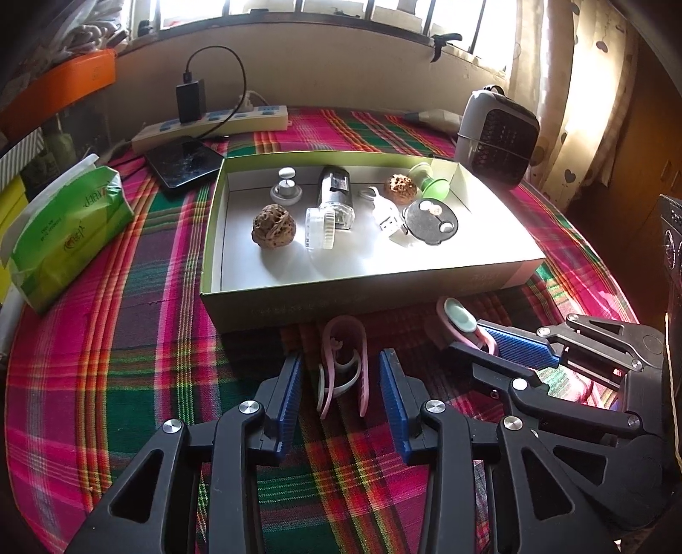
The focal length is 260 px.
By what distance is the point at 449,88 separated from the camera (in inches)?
17.43

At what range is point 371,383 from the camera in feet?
0.414

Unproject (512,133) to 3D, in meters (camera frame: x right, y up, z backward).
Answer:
(0.215, 0.196, -0.234)

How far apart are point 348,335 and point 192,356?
0.083 m

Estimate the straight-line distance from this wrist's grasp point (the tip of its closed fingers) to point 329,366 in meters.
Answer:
0.020

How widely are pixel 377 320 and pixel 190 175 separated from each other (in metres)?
0.221

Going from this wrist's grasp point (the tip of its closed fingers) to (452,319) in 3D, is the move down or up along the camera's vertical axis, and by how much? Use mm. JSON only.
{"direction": "up", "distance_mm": 20}

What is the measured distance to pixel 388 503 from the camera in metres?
0.089

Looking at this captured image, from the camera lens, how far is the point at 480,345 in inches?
4.84

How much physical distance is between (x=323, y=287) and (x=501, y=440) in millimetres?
94

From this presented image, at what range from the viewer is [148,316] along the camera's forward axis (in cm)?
12.9

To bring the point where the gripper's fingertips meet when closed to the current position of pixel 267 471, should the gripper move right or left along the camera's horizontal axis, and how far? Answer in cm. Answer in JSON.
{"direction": "left", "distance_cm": 3.2}

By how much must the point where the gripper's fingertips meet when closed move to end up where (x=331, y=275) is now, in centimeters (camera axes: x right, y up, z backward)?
(-0.5, 4.3, -3.3)

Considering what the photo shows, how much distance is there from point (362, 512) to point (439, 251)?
0.181m

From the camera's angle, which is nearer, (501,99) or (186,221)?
(186,221)

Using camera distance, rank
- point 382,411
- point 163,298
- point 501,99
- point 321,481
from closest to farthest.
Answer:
point 321,481, point 382,411, point 163,298, point 501,99

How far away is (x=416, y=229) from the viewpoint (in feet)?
0.633

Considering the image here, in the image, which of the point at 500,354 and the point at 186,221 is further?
the point at 186,221

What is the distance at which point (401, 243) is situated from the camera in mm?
192

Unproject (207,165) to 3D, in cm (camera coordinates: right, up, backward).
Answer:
(-13.7, 12.7, -22.3)

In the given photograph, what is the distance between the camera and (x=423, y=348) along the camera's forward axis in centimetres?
14.2

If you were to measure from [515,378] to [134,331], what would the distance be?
0.202 meters

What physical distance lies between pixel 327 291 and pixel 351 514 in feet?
0.345

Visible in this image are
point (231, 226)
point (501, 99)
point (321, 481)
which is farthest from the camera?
point (501, 99)

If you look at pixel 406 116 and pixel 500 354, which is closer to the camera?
pixel 500 354

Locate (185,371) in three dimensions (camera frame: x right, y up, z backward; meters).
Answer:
(-0.080, -0.042, -0.114)

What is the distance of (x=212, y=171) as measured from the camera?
0.217 m
